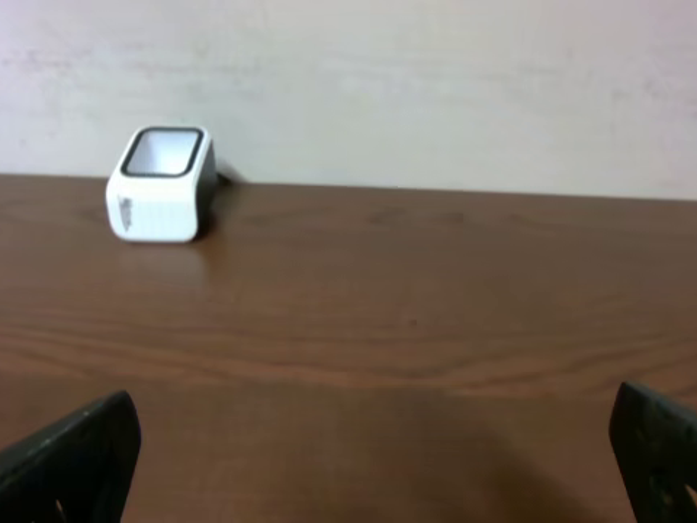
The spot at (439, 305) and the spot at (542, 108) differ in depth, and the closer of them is the spot at (439, 305).
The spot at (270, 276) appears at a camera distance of 0.44 metres.
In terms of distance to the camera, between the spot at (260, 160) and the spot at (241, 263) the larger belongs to the spot at (260, 160).
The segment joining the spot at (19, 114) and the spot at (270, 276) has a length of 0.42 metres.
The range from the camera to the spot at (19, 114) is 0.59 metres.
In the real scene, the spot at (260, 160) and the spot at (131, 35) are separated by 0.20 metres, point to point.
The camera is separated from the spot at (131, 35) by 0.53 metres.
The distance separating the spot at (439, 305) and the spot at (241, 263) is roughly 0.19 metres.
